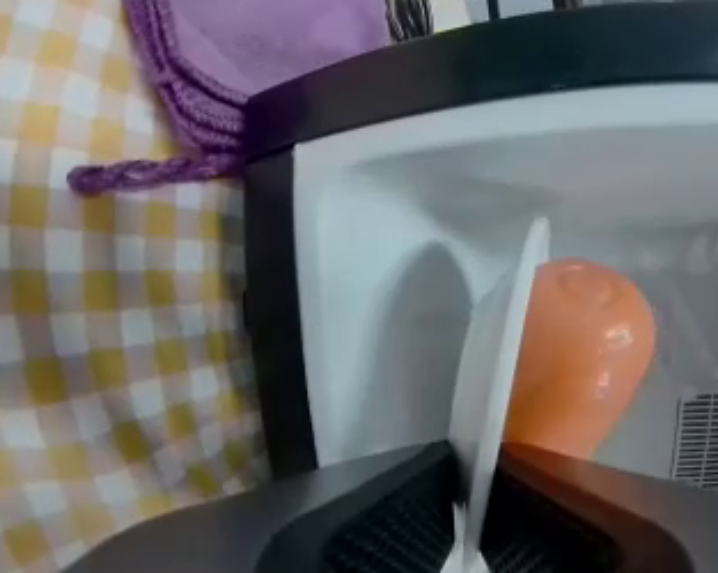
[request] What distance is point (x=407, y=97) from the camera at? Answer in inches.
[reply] roughly 2.7 inches
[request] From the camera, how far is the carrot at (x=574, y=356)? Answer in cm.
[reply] roughly 8.9 centimetres
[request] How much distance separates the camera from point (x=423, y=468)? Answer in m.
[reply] roughly 0.085 metres
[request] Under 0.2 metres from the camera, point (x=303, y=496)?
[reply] yes
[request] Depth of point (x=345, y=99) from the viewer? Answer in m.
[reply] roughly 0.077 metres
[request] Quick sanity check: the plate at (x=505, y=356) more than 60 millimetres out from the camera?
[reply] yes
